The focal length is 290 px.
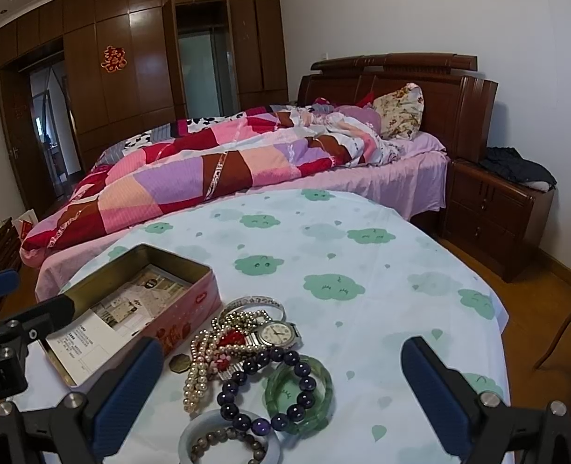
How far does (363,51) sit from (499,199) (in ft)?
5.66

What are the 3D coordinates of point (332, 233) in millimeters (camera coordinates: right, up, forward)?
(71, -2, 426)

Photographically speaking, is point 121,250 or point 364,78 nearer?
point 121,250

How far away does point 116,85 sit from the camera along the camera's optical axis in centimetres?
248.9

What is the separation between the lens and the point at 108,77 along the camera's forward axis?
239.9 centimetres

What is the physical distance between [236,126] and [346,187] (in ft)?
2.09

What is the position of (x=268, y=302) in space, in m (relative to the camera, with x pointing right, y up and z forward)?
(-0.019, -0.079, 0.313)

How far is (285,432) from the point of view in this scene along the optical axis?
0.580 ft

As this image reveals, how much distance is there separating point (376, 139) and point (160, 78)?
8.837ft

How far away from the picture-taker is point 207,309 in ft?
0.98

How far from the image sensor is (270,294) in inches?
12.86

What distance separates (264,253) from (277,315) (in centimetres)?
12.3

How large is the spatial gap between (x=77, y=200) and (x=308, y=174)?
1.01 m

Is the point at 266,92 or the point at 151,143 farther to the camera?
the point at 266,92

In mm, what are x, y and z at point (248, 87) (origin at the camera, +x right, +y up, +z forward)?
(-437, 1761, 3129)

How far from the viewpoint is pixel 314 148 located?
122.6 centimetres

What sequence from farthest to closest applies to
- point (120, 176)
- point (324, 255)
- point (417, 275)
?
point (120, 176) → point (324, 255) → point (417, 275)

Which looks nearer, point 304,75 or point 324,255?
point 324,255

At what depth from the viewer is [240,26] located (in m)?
2.73

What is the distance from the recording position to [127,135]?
2.80 m

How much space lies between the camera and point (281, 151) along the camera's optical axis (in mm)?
1165

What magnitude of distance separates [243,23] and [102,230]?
3.16 m

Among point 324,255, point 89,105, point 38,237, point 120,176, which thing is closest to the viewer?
point 324,255
